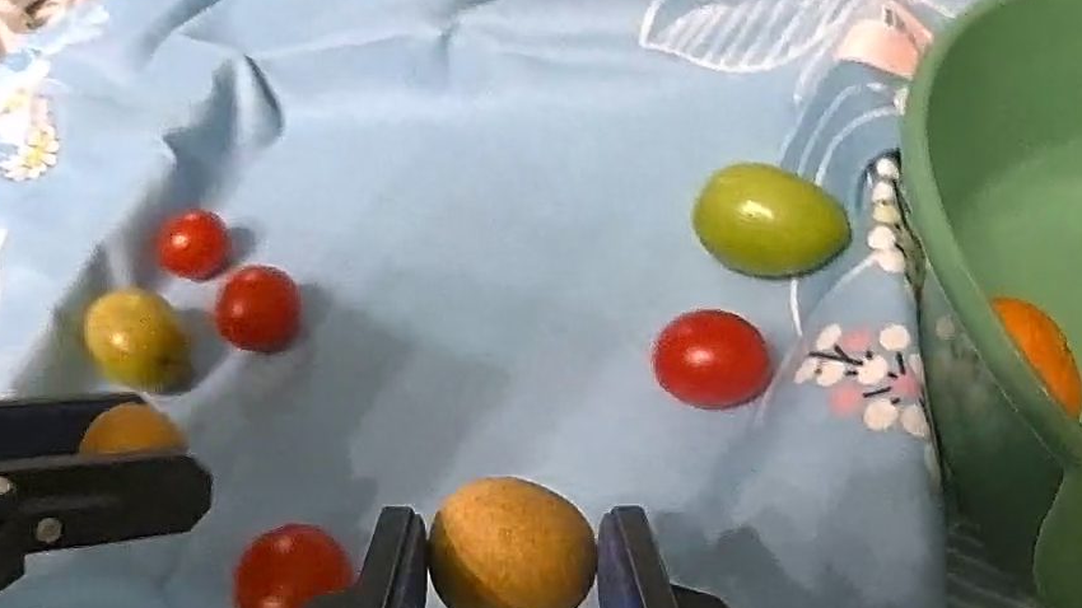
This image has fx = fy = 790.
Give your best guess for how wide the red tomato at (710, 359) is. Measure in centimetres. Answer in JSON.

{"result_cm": 3.1}

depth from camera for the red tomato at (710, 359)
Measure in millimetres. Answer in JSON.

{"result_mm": 194}

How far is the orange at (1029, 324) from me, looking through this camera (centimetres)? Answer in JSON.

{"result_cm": 15.2}

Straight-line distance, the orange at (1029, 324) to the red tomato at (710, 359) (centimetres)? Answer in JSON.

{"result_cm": 8.1}

